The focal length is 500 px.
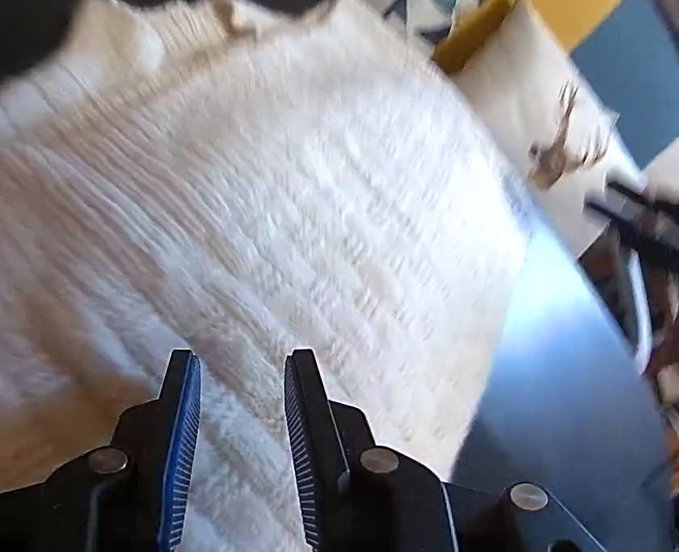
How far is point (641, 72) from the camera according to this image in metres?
0.85

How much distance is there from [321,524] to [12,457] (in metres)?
0.08

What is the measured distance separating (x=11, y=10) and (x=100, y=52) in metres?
0.06

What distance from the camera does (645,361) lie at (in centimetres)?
78.5

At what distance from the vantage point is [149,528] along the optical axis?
63mm

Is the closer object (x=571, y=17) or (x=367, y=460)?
(x=367, y=460)

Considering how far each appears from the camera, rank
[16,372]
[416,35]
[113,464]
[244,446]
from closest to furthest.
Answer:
[113,464] → [16,372] → [244,446] → [416,35]

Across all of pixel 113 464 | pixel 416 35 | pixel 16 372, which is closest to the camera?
pixel 113 464

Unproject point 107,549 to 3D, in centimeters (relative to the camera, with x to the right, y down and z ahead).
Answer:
(-3.2, 4.2, 6.0)

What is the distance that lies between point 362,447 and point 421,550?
3.0 centimetres

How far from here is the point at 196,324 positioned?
0.504 ft

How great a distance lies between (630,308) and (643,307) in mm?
29

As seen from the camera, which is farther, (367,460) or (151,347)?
(151,347)

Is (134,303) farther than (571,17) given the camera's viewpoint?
No

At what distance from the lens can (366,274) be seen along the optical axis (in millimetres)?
222

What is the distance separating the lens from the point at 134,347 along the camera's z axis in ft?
0.44

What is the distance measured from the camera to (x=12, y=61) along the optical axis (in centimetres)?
17.0

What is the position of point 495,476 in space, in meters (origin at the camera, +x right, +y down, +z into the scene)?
(0.105, 0.127, 0.292)

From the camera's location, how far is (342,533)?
0.229 ft

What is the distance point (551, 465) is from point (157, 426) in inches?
13.88

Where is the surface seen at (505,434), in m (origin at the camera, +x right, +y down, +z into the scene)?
(0.116, 0.107, 0.315)

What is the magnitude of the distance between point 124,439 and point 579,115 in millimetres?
956

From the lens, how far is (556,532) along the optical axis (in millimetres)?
64
